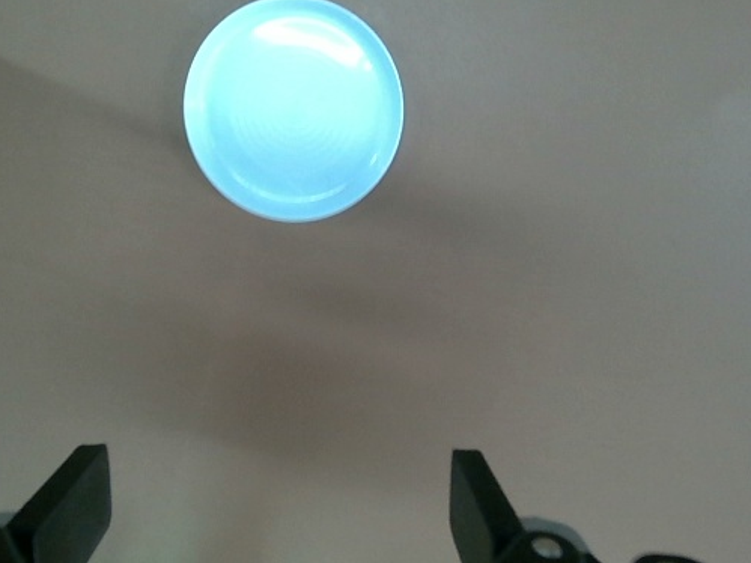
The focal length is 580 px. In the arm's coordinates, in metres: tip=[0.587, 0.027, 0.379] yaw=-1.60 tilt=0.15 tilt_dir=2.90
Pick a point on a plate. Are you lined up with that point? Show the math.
Plate: at (292, 92)
Where the gripper would land: (321, 210)
Error right in the picture: about -0.023 m
Error up in the picture: about 0.101 m
Picture right, in the arm's axes = (cos(yaw), sin(yaw)) = (cos(-1.60), sin(-1.60)) = (-0.029, -1.000)
Picture up, in the arm's axes = (-sin(yaw), cos(yaw)) = (1.000, -0.029)
Move = error right * picture right + error up * picture up = -0.023 * (-0.029, -1.000) + 0.101 * (1.000, -0.029) = (0.102, 0.020) m
Target = tip + move = (0.587, 0.027) + (0.102, 0.020) = (0.689, 0.047) m
Length of the move = sqrt(0.102^2 + 0.020^2) = 0.104 m
Lined up (within 0.02 m)? 0.104 >= 0.02, so no
